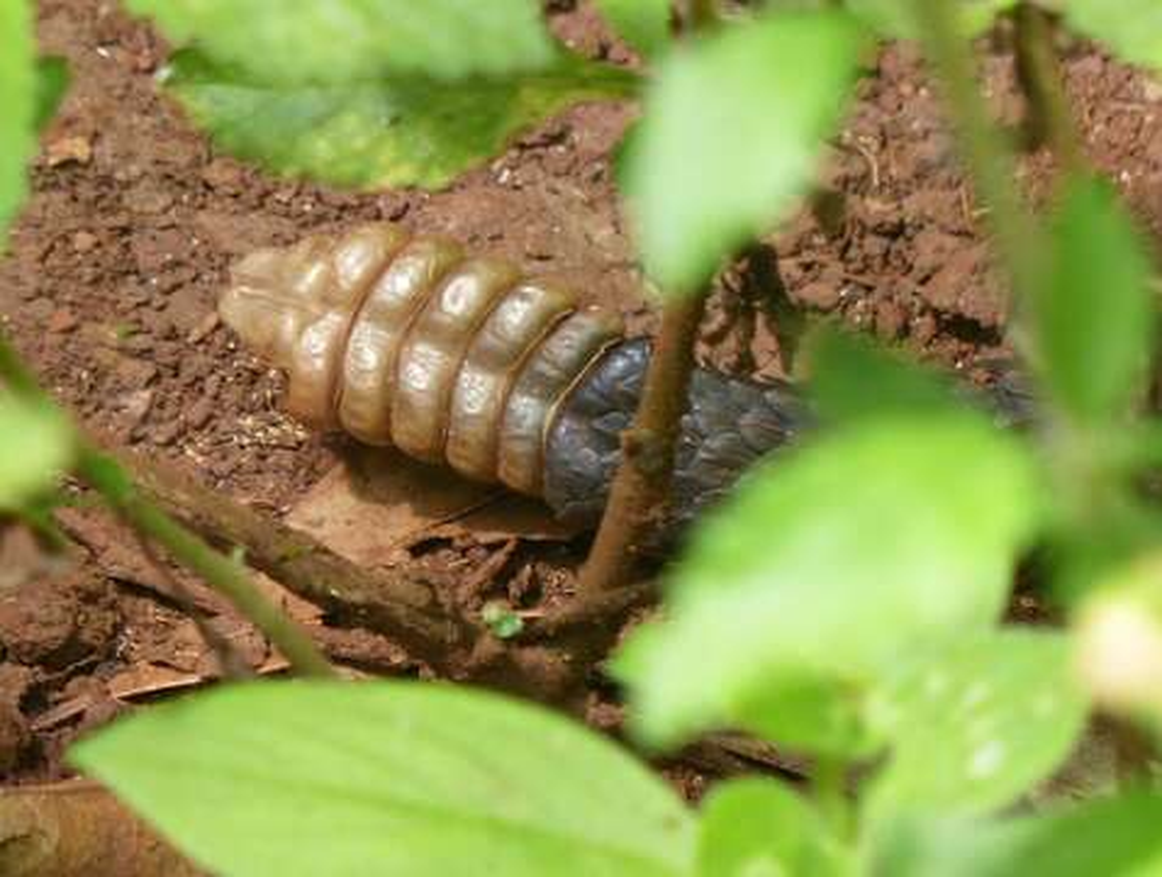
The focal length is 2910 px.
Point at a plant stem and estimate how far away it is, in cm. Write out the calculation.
Pixel: (646, 451)
Endpoints: (605, 590), (700, 291)
Span in the image = √((700 − 605)² + (590 − 291)²) = 314 px
Actual span ≈ 2.8 cm
Distance from the camera = focal length × actual span ÷ span in the image = 2910 × 2.8 ÷ 314 = 25.9 cm
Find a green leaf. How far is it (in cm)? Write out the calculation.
Pixel: (381, 118)
Endpoints: (200, 123), (629, 88)
Span in the image = √((629 − 200)² + (123 − 88)²) = 430 px
Actual span ≈ 3.3 cm
Distance from the camera = focal length × actual span ÷ span in the image = 2910 × 3.3 ÷ 430 = 22.3 cm
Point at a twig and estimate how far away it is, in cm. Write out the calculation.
Pixel: (315, 568)
Endpoints: (120, 459), (471, 646)
Span in the image = √((471 − 120)² + (646 − 459)²) = 398 px
Actual span ≈ 3.6 cm
Distance from the camera = focal length × actual span ÷ span in the image = 2910 × 3.6 ÷ 398 = 26.3 cm
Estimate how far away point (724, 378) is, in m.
0.340
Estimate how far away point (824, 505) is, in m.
0.140
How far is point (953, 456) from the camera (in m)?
0.141
